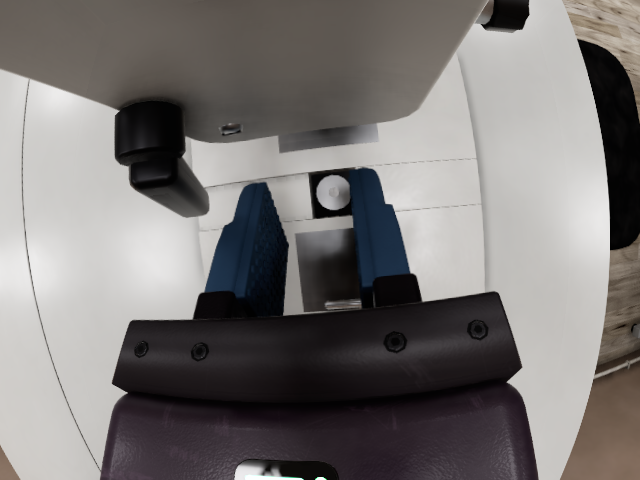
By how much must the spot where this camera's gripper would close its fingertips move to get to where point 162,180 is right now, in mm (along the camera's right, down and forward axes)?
(-32, -1, -70)

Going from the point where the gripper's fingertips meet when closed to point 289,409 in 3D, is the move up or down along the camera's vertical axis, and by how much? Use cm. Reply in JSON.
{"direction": "down", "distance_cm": 4.5}

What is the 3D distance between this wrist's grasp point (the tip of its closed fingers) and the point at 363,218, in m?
0.04

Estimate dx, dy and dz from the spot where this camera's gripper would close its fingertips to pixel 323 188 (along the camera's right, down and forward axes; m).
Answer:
(0.004, -0.019, 0.058)

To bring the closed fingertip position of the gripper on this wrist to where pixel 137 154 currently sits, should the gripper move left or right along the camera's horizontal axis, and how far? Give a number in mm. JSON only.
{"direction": "left", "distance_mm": 34}

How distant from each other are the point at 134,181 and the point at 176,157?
1.1 centimetres

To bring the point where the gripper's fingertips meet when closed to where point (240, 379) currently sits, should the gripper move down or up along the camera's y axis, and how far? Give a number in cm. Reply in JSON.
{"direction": "down", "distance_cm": 4.1}

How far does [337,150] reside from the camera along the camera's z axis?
182 millimetres

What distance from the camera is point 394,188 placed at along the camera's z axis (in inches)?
7.12

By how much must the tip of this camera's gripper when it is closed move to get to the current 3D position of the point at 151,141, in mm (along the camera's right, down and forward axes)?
(-30, -7, -78)

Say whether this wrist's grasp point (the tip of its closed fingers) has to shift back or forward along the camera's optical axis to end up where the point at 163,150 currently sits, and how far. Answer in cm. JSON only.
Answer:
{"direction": "back", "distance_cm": 7.6}

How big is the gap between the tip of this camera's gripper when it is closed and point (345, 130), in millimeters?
75

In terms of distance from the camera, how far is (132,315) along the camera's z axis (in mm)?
227

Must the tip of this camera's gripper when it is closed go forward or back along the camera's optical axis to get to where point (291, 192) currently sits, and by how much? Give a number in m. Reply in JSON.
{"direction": "forward", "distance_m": 0.059}

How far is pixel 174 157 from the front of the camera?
6.2cm

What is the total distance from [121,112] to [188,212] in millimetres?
51

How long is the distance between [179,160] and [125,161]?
0.040ft

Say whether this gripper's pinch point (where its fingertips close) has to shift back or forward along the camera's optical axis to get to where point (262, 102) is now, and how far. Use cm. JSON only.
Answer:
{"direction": "back", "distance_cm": 6.4}

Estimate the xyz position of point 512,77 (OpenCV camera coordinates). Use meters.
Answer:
(0.137, -0.116, 0.177)

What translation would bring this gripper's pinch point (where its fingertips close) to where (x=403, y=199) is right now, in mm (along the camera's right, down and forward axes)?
(51, -12, 50)
